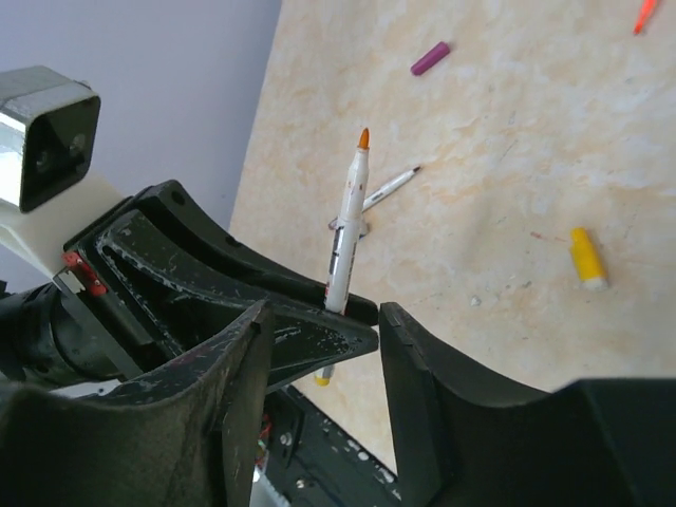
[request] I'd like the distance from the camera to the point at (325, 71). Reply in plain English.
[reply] In this image, the depth of the point at (325, 71) is roughly 55.5 cm.
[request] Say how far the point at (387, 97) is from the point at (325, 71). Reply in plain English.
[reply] The distance separating the point at (387, 97) and the point at (325, 71) is roughly 15.1 cm.
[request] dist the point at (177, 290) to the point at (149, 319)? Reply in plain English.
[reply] Measured point to point, the point at (177, 290) and the point at (149, 319) are 1.7 cm apart.
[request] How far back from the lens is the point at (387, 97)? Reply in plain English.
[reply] The z-distance from the camera to the point at (387, 97) is 44.6 cm.
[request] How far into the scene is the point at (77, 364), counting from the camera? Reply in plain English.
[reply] In camera coordinates, the point at (77, 364) has a depth of 19.3 cm.
